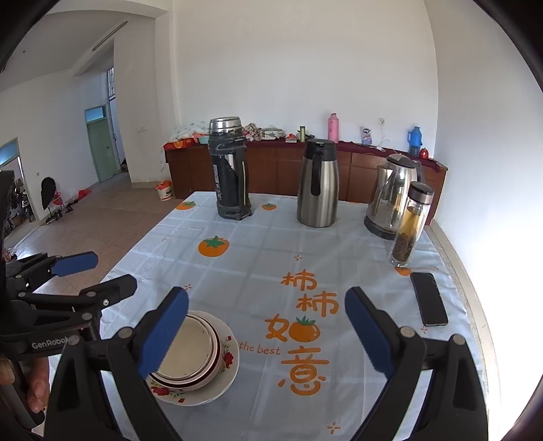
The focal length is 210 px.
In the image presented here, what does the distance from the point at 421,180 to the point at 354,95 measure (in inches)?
84.53

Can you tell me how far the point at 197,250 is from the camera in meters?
0.567

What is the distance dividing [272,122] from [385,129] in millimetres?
1466

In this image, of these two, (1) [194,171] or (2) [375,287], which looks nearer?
(2) [375,287]

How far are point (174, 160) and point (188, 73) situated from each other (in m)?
1.392

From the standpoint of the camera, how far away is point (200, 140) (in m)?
2.468

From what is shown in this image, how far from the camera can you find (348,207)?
0.751 meters

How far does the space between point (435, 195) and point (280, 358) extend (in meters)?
2.592

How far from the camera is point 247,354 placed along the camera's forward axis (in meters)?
0.316

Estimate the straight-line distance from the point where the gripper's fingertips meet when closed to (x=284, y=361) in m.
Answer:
0.252

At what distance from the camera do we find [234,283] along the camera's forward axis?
462 millimetres

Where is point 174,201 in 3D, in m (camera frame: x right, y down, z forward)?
(-1.390, -0.470, 2.931)

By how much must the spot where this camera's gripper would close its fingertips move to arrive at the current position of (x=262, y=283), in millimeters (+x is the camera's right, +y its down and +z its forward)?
(-8, 79, 331)

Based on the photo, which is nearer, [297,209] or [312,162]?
[312,162]

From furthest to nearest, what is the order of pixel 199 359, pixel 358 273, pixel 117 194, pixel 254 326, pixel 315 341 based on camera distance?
pixel 117 194
pixel 358 273
pixel 254 326
pixel 315 341
pixel 199 359

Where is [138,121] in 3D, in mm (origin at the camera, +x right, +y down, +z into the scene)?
(-2288, -1995, 2843)

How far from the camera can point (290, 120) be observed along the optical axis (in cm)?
235.6

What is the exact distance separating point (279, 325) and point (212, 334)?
14.7 cm

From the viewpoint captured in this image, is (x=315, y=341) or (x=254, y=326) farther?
(x=254, y=326)

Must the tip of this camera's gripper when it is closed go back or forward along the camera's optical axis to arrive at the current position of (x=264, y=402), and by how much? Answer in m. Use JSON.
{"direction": "forward", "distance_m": 0.111}

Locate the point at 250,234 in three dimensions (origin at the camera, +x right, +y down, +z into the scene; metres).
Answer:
(-0.046, 0.006, 0.625)

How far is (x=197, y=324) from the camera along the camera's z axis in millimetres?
279

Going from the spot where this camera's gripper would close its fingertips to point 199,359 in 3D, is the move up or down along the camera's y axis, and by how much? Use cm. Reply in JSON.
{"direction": "down", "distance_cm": 13.3}

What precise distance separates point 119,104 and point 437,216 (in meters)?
5.513

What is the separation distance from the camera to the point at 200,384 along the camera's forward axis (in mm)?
209

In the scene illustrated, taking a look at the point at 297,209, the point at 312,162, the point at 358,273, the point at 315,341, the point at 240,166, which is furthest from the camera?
the point at 297,209

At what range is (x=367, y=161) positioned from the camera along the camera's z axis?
1970mm
